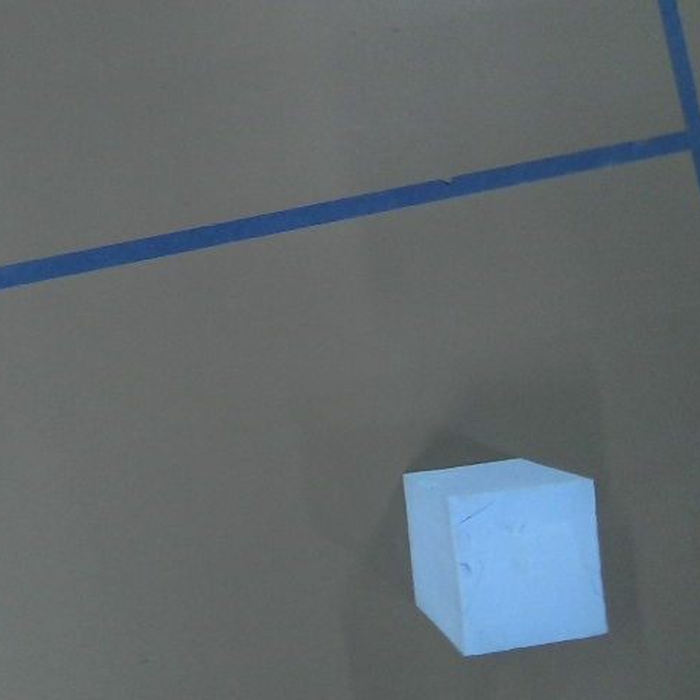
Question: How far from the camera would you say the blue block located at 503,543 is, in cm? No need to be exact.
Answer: 26 cm

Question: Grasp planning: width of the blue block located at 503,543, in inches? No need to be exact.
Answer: 3 in

